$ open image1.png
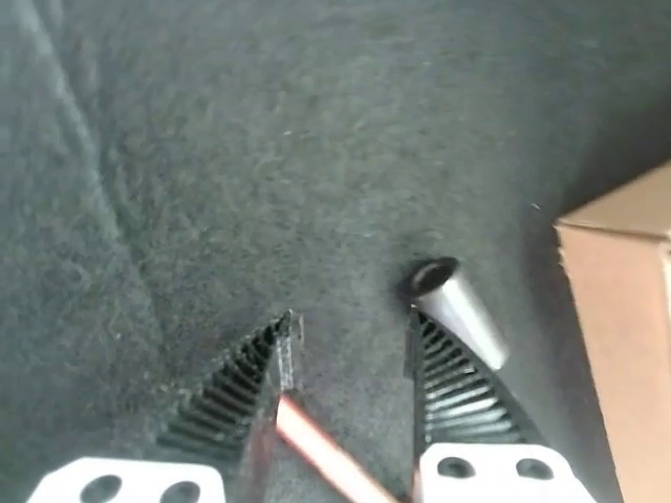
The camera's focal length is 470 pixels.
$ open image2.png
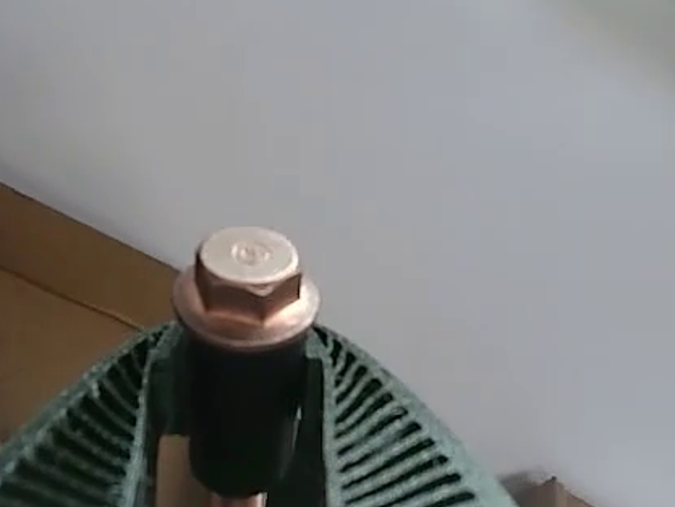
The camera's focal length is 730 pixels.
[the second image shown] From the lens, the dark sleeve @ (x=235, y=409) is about twelve centimetres away.
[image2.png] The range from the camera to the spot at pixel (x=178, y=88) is twenty-eight centimetres.
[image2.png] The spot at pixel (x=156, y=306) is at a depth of thirty-four centimetres.
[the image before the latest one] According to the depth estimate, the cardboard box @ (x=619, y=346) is seventeen centimetres from the camera.
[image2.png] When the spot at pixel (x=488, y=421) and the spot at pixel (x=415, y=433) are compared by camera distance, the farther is the spot at pixel (x=488, y=421).
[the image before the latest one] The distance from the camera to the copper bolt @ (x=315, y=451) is sixteen centimetres.
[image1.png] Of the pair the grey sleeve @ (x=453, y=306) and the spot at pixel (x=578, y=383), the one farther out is the spot at pixel (x=578, y=383).
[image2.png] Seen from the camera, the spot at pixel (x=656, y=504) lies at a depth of thirty-four centimetres.
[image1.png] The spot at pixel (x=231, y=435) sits nine centimetres from the camera.
